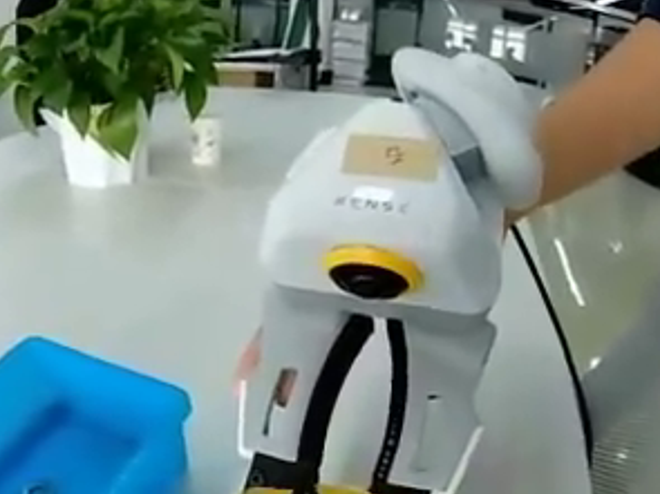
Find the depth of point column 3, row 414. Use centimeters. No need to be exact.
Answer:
Approximately 21 cm.
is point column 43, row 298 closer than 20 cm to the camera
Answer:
No
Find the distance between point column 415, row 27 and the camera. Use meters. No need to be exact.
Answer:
5.29 m or so.
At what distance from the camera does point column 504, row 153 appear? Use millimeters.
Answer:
I'd say 124 mm.
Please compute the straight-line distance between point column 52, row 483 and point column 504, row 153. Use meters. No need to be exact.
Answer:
Approximately 0.27 m.
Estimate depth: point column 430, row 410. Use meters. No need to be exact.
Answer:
0.16 m, roughly.
